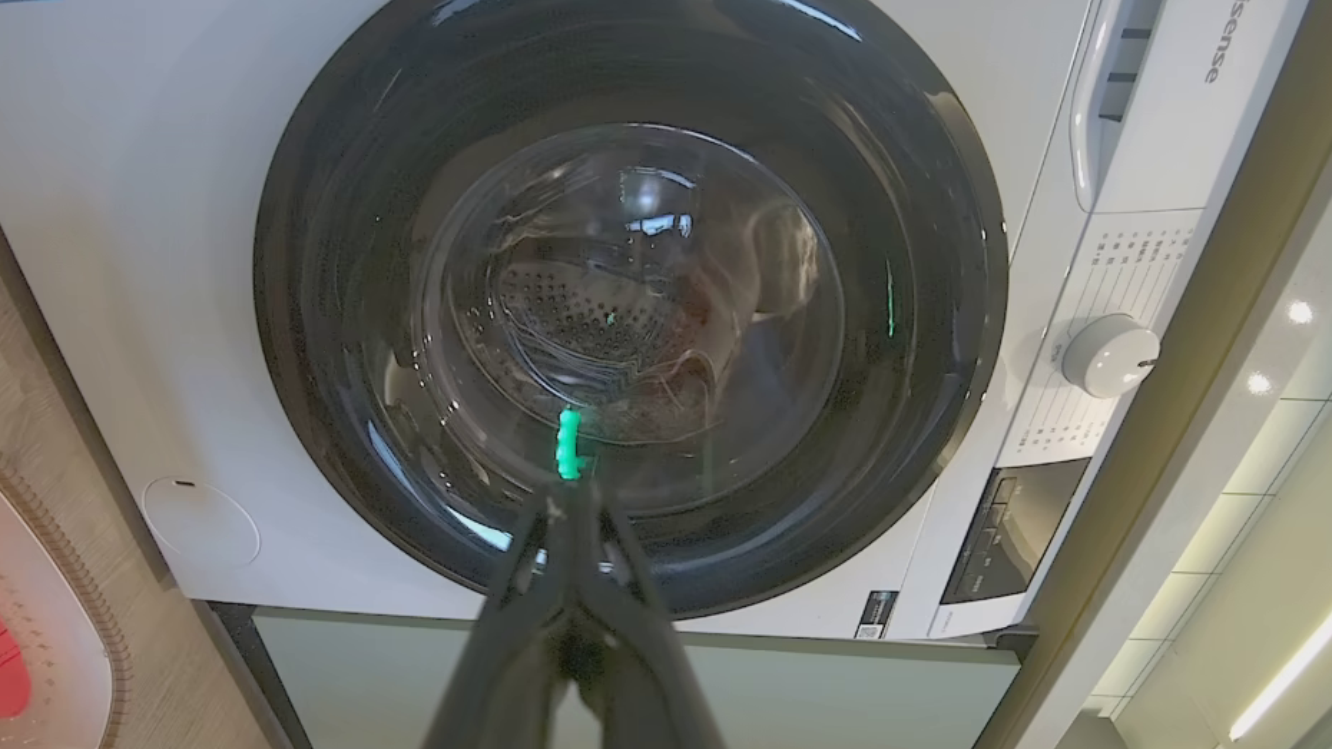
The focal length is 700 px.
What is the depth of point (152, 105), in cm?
42.2
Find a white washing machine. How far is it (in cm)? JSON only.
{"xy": [736, 184], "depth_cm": 42.1}
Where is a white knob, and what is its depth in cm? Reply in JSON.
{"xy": [1112, 355], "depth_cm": 42.4}
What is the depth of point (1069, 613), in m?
0.586
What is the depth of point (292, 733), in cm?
86.7
